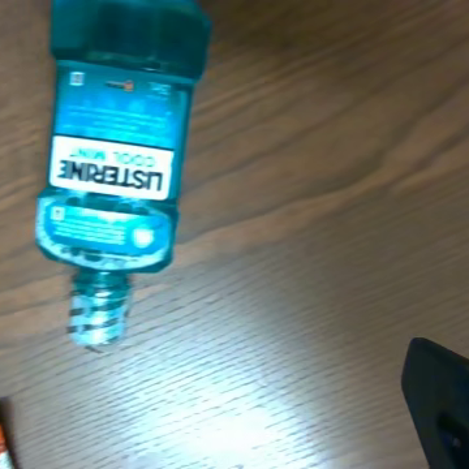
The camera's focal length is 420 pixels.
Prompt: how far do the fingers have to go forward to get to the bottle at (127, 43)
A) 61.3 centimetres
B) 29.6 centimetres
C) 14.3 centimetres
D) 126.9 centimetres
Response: C

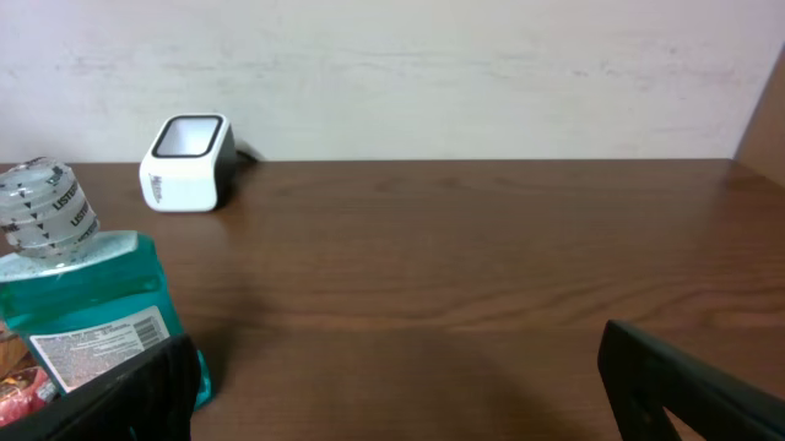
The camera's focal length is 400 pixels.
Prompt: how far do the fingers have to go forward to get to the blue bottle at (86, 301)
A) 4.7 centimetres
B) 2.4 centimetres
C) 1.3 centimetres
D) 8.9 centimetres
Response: D

